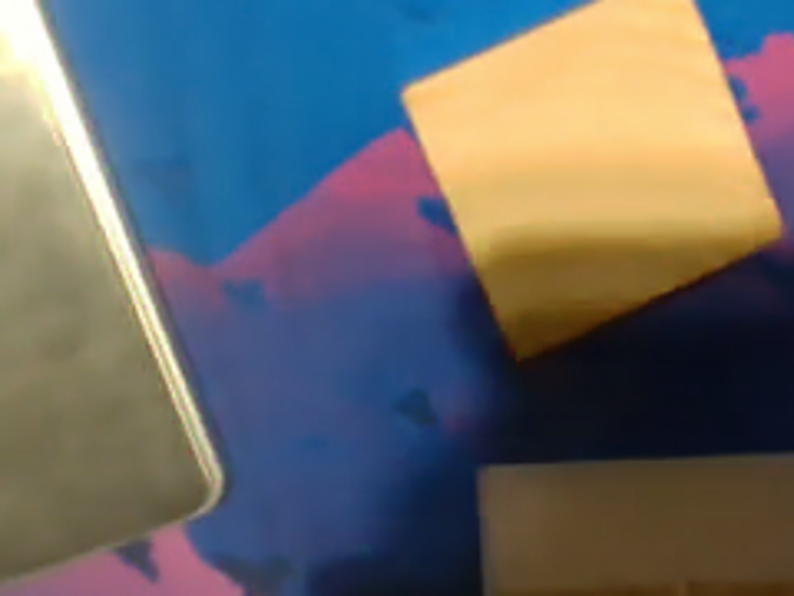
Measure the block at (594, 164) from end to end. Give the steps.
True span ≈ 4.8 cm
Opposite edges: (458, 225), (733, 103)
Span in the image = √((733 − 458)² + (225 − 103)²) = 301 px
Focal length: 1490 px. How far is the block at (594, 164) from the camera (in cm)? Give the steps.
Distance = focal length × true span ÷ span in the image = 1490 × 4.8 ÷ 301 = 23.8 cm
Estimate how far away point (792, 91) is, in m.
0.289
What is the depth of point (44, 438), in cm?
28.2
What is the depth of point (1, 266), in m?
0.276
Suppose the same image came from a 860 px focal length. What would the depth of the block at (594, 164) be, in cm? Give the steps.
Distance = focal length × true span ÷ span in the image = 860 × 4.8 ÷ 301 = 13.7 cm
